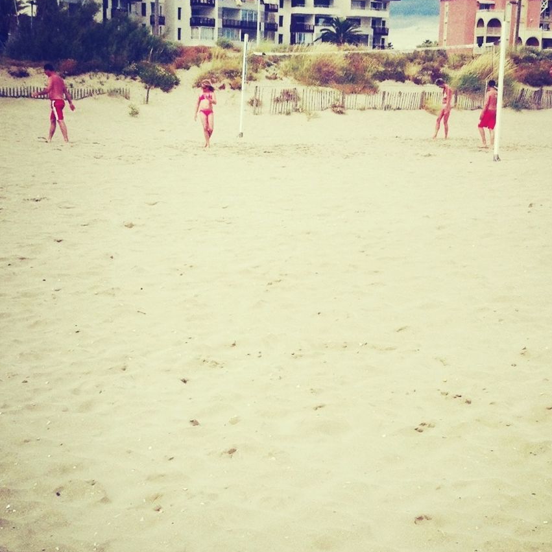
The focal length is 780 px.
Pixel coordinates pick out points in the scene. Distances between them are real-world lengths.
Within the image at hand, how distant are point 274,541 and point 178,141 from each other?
18264mm

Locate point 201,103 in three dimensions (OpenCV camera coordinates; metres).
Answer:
(-1.90, -4.39, 20.04)

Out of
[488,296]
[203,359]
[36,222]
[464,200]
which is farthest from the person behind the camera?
[464,200]

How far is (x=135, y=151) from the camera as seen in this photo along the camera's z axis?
18.8 m

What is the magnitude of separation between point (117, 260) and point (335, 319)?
301cm

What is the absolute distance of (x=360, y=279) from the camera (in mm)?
8425

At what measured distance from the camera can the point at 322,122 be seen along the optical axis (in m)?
27.0

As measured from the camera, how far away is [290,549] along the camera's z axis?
3.93 metres

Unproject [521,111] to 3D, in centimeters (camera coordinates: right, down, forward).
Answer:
(968, -647, 3114)

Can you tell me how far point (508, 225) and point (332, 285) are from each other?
3889 mm

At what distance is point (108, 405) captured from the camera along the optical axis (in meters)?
5.46

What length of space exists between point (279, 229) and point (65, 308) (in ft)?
12.7

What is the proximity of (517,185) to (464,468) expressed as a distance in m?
10.6

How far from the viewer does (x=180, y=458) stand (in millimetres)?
4776

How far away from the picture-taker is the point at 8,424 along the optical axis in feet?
16.8

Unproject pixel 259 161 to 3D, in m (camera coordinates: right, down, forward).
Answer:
(-0.38, -2.54, 17.52)

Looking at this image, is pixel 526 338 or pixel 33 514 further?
pixel 526 338

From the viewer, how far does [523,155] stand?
19710 mm

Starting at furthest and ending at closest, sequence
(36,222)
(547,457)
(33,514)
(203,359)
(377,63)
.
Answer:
(377,63) > (36,222) > (203,359) > (547,457) > (33,514)

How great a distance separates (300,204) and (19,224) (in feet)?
14.0

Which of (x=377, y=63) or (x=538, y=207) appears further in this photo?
(x=377, y=63)

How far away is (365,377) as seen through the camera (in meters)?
6.05
